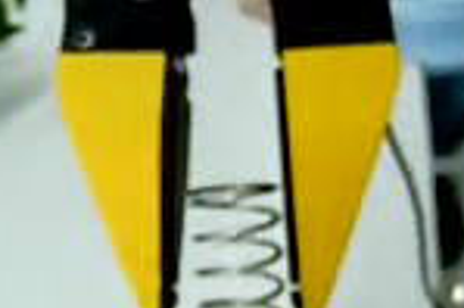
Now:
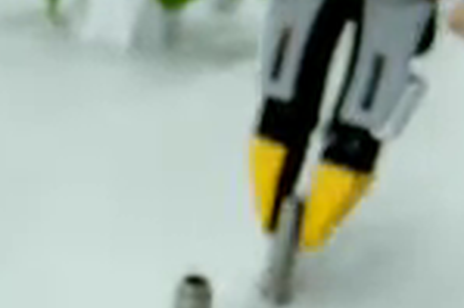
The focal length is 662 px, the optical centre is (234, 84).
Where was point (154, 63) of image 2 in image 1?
out of view
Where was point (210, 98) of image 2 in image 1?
out of view
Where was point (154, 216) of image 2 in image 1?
out of view
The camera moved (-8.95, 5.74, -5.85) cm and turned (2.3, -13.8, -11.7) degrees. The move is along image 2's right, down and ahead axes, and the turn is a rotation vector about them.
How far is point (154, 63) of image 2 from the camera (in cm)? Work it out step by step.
In image 1: out of view, so can't triangulate
Estimated depth: about 72.2 cm
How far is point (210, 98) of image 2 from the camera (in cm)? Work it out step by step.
In image 1: out of view, so can't triangulate
Estimated depth: about 63.7 cm
